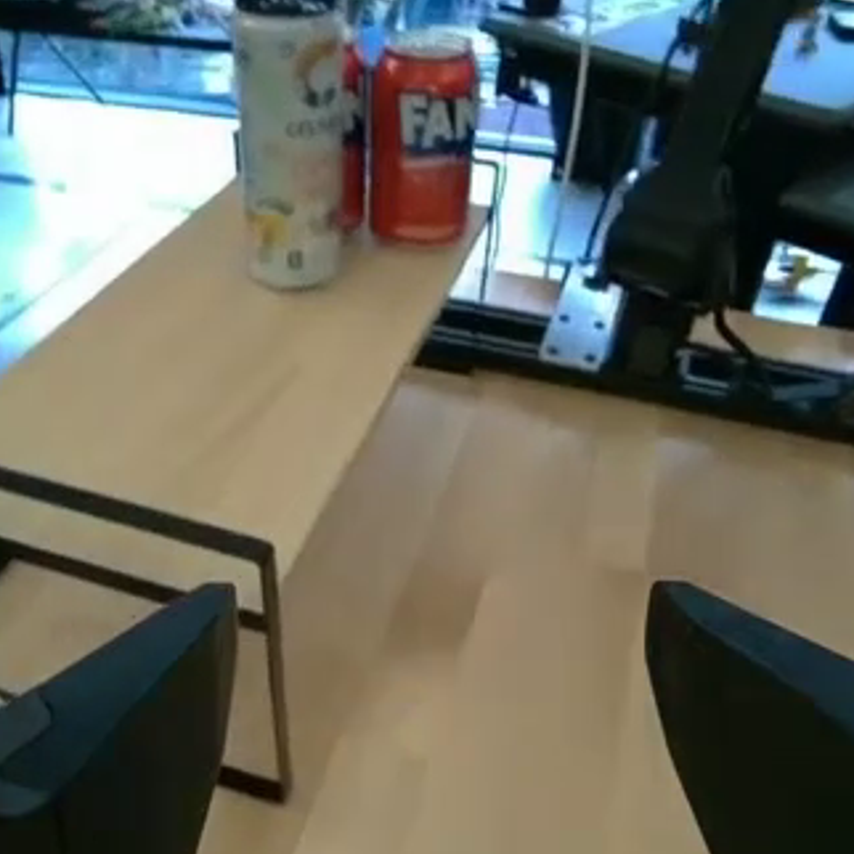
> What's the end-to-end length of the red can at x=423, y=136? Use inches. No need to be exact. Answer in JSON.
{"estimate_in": 5}
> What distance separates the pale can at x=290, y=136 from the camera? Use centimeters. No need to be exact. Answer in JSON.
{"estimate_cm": 46}
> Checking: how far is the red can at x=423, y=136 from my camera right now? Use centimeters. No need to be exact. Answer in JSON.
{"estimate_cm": 51}
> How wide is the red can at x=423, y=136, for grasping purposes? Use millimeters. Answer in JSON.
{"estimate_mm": 63}
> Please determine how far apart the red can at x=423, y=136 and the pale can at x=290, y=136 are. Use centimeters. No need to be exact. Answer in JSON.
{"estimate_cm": 10}
